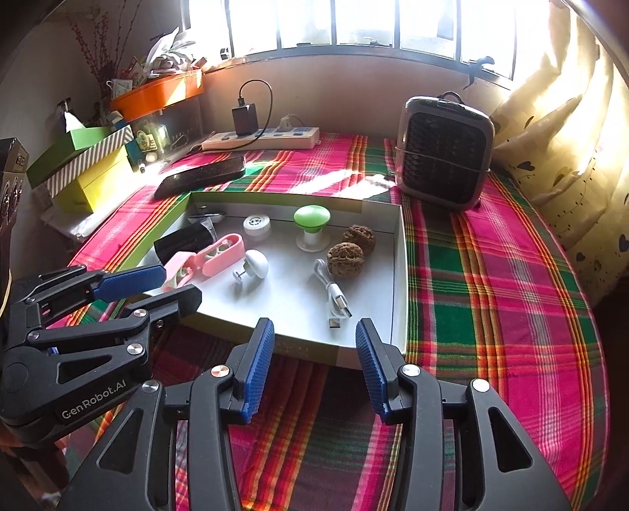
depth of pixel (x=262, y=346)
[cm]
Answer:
Roughly 9.5 centimeters.
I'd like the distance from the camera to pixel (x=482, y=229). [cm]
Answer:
Roughly 24.6 centimeters.
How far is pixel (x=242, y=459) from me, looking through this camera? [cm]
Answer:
Roughly 10.9 centimeters.
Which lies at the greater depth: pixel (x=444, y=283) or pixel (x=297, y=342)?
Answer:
Pixel (x=444, y=283).
